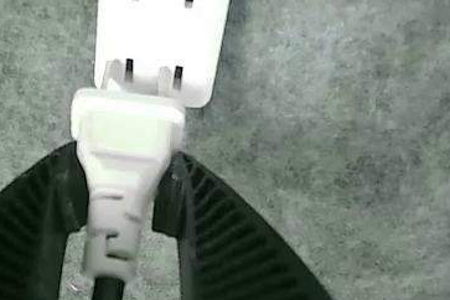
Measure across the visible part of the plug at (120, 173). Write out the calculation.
True size: about 3.8 cm
Edge pixels: (107, 276), (130, 96)
Size in pixels = sqrt((130 - 107)^2 + (276 - 96)^2) = 181 px
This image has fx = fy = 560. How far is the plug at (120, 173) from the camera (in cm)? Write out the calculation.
Distance = focal length * true size / size in pixels = 560 * 3.8 / 181 = 11.8 cm
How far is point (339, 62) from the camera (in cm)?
15.0
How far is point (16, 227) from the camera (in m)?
0.10
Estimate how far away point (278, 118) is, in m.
0.16
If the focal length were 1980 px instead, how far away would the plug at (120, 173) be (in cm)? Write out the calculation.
Distance = focal length * true size / size in pixels = 1980 * 3.8 / 181 = 41.6 cm
